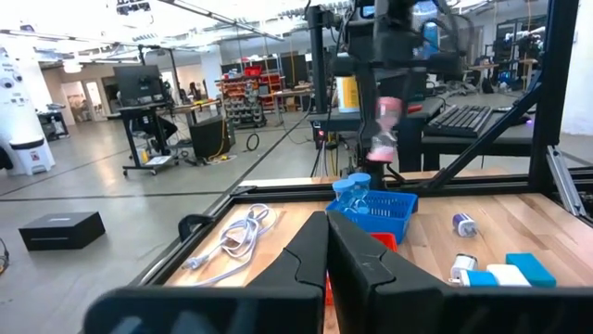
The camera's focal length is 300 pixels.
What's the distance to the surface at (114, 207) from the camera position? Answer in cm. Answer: 315.9
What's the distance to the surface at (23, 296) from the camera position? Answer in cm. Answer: 191.8
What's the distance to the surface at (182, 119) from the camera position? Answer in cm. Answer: 505.7
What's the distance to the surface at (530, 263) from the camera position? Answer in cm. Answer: 41.7
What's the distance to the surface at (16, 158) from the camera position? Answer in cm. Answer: 452.1
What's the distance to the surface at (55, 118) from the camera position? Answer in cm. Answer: 526.5
